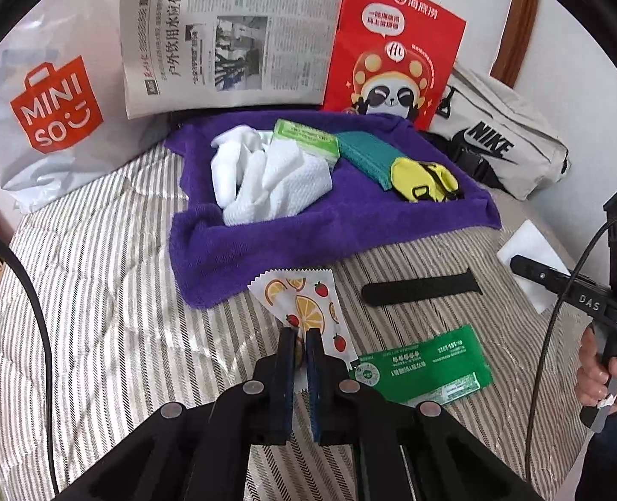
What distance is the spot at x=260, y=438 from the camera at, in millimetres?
About 59 millimetres from the camera.
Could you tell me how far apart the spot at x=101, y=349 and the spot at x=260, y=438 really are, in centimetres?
Somewhere around 14.5 centimetres.
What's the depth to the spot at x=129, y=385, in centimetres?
About 11.8 centimetres from the camera.
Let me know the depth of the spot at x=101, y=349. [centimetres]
I'd estimate 12.7 centimetres.
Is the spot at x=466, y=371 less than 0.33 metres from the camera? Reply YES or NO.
YES
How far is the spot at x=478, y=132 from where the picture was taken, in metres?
About 0.376 metres from the camera.
